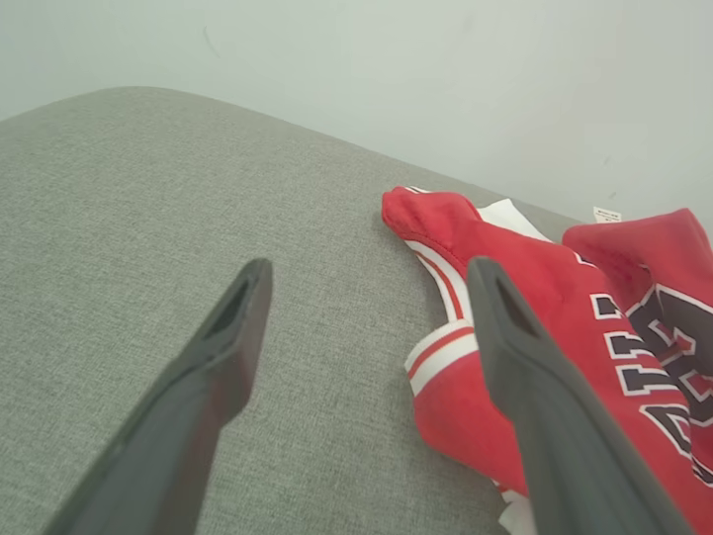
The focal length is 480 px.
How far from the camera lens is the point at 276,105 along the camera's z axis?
650mm

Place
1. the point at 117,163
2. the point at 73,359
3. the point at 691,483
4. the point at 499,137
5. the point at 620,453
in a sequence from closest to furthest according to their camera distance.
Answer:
1. the point at 620,453
2. the point at 691,483
3. the point at 73,359
4. the point at 117,163
5. the point at 499,137

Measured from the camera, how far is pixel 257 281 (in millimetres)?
99

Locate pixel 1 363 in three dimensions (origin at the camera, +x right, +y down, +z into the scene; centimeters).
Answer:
(-15.0, 4.1, 19.8)

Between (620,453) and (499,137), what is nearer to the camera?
(620,453)

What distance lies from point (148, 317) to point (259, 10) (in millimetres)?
504

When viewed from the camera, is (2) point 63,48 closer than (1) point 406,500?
No

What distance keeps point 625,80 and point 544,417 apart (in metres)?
0.633

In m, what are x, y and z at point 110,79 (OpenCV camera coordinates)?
(-0.349, -0.268, 0.665)

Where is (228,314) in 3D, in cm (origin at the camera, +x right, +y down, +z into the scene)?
(-2.4, 0.9, 9.1)

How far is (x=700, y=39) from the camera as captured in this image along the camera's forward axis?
0.530 m

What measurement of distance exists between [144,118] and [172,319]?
0.258 metres

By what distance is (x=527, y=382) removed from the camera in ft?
0.250

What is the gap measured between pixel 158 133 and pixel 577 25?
486 millimetres

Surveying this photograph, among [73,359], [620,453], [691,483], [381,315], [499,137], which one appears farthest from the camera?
[499,137]

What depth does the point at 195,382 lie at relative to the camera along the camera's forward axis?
0.074 m

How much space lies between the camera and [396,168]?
1.512 feet

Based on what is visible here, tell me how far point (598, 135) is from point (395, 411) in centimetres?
53.8

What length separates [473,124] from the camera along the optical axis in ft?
2.038

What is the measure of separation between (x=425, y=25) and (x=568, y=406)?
59.8cm

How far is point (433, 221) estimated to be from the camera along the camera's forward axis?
0.293m

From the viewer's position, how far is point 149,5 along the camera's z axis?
0.608 m

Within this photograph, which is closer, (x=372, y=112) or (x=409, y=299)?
(x=409, y=299)
